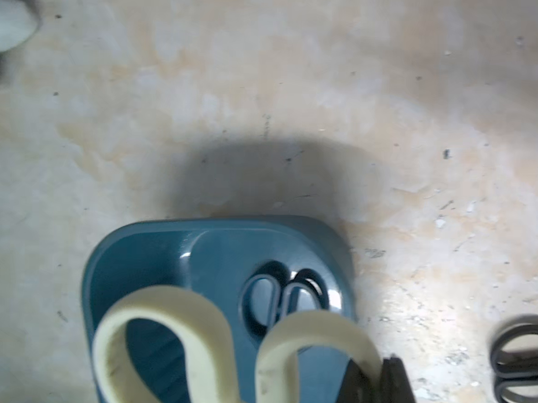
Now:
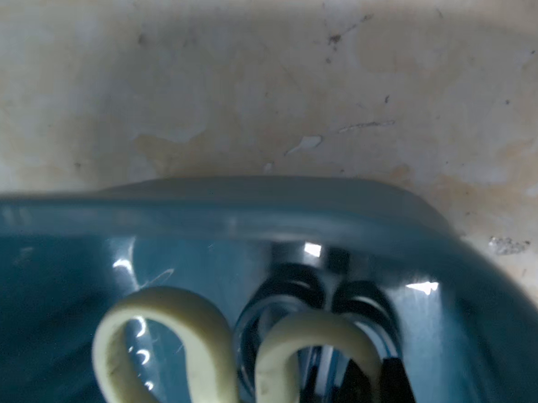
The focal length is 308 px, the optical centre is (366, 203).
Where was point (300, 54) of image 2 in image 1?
[273, 166]
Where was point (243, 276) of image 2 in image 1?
[246, 272]
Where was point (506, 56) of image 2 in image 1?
[362, 166]
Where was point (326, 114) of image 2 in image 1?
[285, 191]
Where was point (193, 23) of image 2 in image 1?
[228, 154]
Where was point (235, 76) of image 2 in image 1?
[245, 176]
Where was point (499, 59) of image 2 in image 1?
[359, 167]
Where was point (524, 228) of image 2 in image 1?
[381, 243]
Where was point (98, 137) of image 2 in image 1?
[180, 203]
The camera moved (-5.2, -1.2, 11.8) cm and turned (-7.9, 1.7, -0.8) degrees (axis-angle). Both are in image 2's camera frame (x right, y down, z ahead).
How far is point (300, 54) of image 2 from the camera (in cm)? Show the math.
In image 1: (273, 166)
Lens distortion: small, but non-square pixels can throw off triangulation
Depth ~ 9.9 cm
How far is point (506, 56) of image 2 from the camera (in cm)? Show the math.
In image 1: (362, 166)
Lens distortion: small, but non-square pixels can throw off triangulation
Depth ~ 9.5 cm
